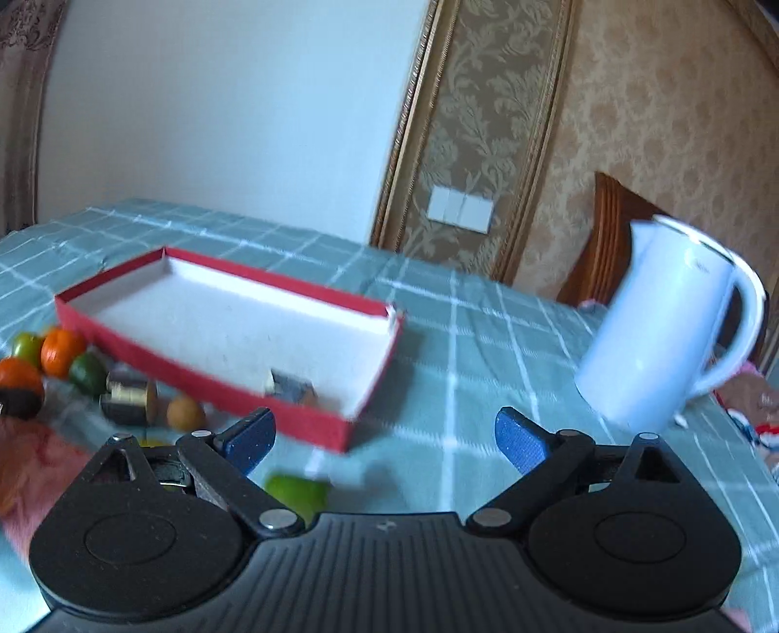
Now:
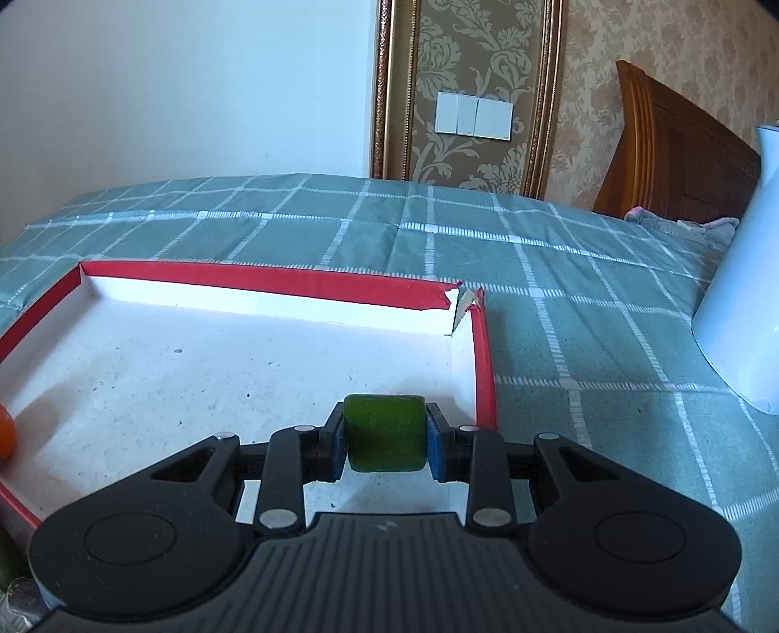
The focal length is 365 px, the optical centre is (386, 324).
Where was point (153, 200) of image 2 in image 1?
[202, 222]
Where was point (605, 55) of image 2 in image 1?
[586, 166]
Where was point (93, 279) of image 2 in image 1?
[170, 260]
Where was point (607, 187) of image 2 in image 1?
[571, 281]
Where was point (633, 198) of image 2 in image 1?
[588, 291]
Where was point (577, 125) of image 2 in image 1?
[550, 226]
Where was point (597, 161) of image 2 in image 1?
[564, 259]
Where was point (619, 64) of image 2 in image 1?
[597, 174]
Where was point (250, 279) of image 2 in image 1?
[279, 283]
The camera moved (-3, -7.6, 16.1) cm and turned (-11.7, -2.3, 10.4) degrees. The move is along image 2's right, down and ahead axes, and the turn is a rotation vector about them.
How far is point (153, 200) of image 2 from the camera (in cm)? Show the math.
Same point in image 1: (202, 222)
Lens distortion: too large to triangulate
Estimated depth ≈ 44.8 cm
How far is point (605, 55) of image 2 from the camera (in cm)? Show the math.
Same point in image 1: (586, 166)
Lens distortion: too large to triangulate
Estimated depth ≈ 62.1 cm
